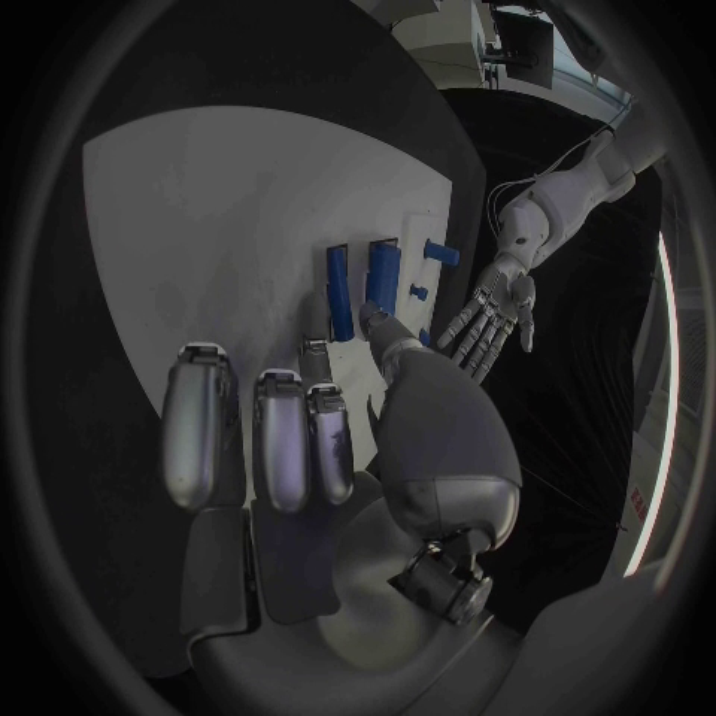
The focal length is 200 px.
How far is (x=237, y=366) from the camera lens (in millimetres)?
125

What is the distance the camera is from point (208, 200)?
0.255 feet

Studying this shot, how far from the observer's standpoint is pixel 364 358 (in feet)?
0.809

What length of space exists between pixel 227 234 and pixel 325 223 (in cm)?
7.5

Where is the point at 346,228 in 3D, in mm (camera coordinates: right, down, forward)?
(-5, -87, 159)

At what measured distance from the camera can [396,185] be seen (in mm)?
186

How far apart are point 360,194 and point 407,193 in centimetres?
8.8

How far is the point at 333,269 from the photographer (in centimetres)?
14.4

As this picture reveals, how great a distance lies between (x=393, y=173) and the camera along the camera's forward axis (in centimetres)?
17.7

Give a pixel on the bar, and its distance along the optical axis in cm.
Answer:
(339,291), 15.0 cm

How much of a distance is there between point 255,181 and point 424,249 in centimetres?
24.6

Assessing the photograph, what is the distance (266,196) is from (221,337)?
0.249 feet

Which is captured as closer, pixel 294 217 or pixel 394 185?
pixel 294 217

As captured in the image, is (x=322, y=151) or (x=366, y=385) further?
(x=366, y=385)

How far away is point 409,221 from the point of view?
0.732 feet

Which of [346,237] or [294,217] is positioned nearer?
[294,217]

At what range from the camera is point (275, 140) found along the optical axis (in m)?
0.090

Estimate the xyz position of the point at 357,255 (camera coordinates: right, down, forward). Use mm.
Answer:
(4, -75, 178)

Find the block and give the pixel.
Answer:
(387, 278)
